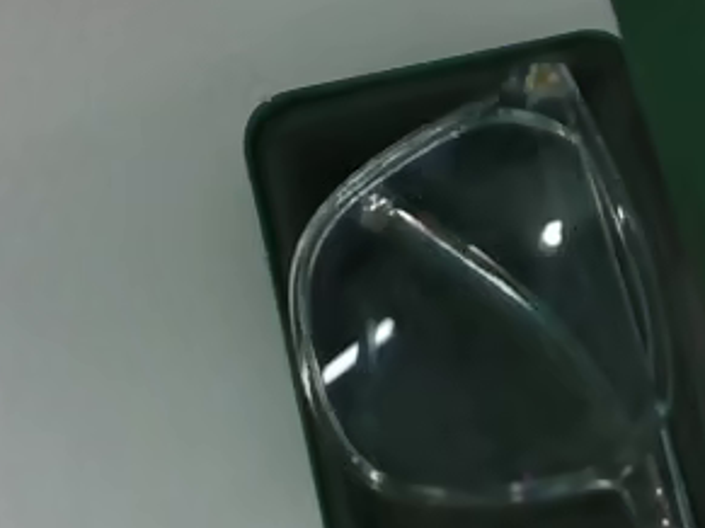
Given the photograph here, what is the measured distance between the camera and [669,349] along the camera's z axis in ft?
0.69

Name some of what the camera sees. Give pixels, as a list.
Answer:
- clear glasses (483, 325)

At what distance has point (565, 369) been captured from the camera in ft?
0.70

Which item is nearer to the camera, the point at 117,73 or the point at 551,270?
the point at 551,270

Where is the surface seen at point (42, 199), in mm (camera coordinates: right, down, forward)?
(-51, -10, 246)

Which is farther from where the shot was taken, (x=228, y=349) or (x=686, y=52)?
(x=228, y=349)

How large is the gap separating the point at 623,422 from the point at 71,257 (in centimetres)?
9.4

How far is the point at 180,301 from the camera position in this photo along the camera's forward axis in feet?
0.78

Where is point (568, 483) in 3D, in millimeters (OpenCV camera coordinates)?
(31, 31, 207)

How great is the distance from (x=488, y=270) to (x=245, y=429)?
45mm

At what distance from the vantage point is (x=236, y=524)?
0.728ft

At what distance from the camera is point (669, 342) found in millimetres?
211

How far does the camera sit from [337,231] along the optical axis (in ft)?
0.74

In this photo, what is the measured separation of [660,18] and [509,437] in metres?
0.07

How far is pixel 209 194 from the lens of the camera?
24.4 cm

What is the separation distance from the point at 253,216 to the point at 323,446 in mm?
46

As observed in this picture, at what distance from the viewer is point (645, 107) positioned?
159mm

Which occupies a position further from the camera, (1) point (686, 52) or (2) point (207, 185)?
(2) point (207, 185)
